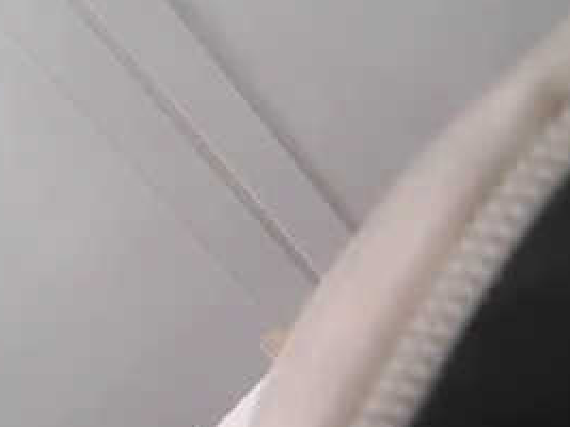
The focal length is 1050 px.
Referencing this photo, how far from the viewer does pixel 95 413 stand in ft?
3.398

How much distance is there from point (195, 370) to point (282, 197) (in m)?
0.200

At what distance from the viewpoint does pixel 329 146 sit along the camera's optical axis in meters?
1.073

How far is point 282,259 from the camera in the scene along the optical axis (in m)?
1.083

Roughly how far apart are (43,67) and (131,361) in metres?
0.308

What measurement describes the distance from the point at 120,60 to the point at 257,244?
241 millimetres

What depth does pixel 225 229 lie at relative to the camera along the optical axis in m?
1.045

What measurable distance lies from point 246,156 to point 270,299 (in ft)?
0.521

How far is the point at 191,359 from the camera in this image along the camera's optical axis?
1.068 m

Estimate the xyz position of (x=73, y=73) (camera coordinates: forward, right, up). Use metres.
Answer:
(0.927, -0.187, 0.124)

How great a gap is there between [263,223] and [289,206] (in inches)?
1.26

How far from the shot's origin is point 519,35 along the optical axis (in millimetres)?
1133

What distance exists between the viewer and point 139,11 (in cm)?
93.8

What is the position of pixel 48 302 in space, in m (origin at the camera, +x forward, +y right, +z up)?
(0.980, -0.224, -0.084)

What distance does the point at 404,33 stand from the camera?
1.070 metres

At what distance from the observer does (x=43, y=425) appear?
1015mm

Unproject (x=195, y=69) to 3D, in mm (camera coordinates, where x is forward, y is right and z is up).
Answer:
(979, -84, 134)
